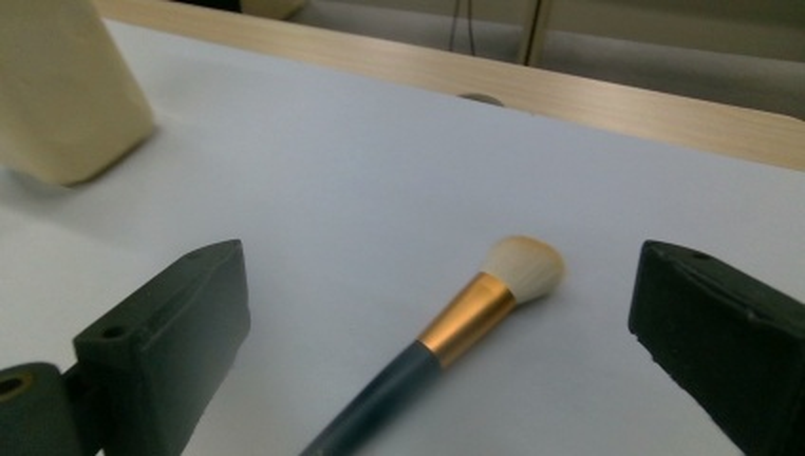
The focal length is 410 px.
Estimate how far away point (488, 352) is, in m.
0.183
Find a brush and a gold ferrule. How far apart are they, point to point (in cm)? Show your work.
Brush: at (521, 272), depth ~ 18.8 cm
Gold ferrule: at (485, 301), depth ~ 18.2 cm
Offset in the image plane ~ 2.1 cm
Depth offset = 18.8 - 18.2 = 0.6 cm
Total distance = sqrt(offset in the image plane**2 + depth offset**2) = sqrt(2.1**2 + 0.6**2) = 2.2 cm
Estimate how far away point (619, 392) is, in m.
0.170
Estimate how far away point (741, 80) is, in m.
1.253
